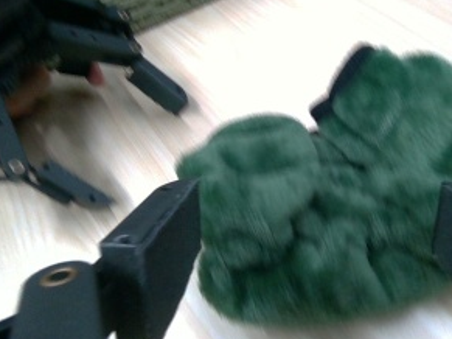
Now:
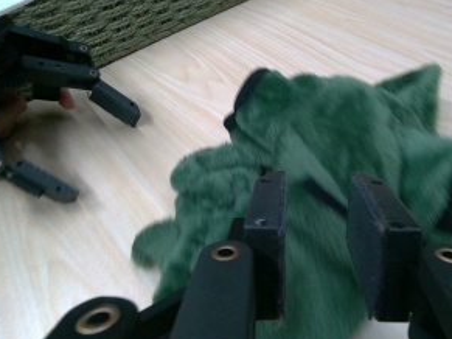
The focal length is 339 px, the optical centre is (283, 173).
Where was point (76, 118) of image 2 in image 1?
[107, 99]
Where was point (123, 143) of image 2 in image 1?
[165, 135]
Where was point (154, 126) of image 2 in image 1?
[202, 116]
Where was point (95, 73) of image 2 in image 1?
[136, 48]
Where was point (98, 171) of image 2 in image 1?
[136, 169]
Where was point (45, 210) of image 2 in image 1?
[75, 218]
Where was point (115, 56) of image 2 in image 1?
[151, 23]
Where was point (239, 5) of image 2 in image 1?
out of view
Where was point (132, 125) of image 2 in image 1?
[175, 113]
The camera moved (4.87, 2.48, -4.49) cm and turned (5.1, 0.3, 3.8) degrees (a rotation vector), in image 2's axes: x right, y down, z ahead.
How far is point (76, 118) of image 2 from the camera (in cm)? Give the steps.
In image 1: (107, 99)
Lens distortion: small
With the camera's turn undone = (107, 99) rotated by (-5.1, -0.3, -3.8) degrees = (104, 142)
Parallax in x = 104 - 76 = 28 px
Pixels from centre = 104 - 283 = -179 px
Depth = (focal length * move right - pixels from centre * move ahead) / parallax = (339 * 4.87 - (-179) * (-4.49)) / 28 = (1650.93 - 803.71) / 28 = 847.22 / 28 = 30.3 cm
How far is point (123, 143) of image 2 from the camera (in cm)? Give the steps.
In image 1: (165, 135)
Lens distortion: small
With the camera's turn undone = (165, 135) rotated by (-5.1, -0.3, -3.8) degrees = (162, 173)
Parallax in x = 162 - 123 = 39 px
Pixels from centre = 162 - 283 = -121 px
Depth = (focal length * move right - pixels from centre * move ahead) / parallax = (339 * 4.87 - (-121) * (-4.49)) / 39 = (1650.93 - 543.29) / 39 = 1107.64 / 39 = 28.4 cm
